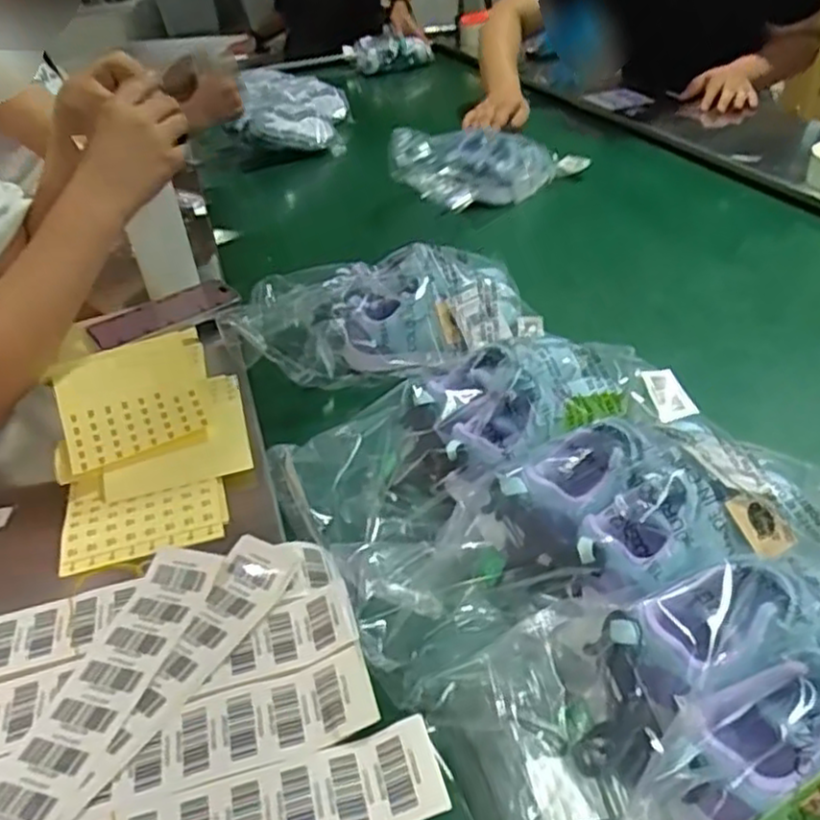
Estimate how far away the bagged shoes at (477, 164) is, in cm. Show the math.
Edge pixels: (389, 158), (591, 164)
Physical size: about 30.8 cm
Apparent size = sqrt((591 - 389)^2 + (164 - 158)^2) = 202 px
Focal length: about 730 px
Depth = focal length * physical size / apparent size = 730 * 30.8 / 202 = 111.3 cm
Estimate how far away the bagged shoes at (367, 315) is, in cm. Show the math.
Edge pixels: (246, 345), (515, 284)
Physical size: about 29.2 cm
Apparent size = sqrt((515 - 246)^2 + (345 - 284)^2) = 276 px
Depth = focal length * physical size / apparent size = 730 * 29.2 / 276 = 77.2 cm
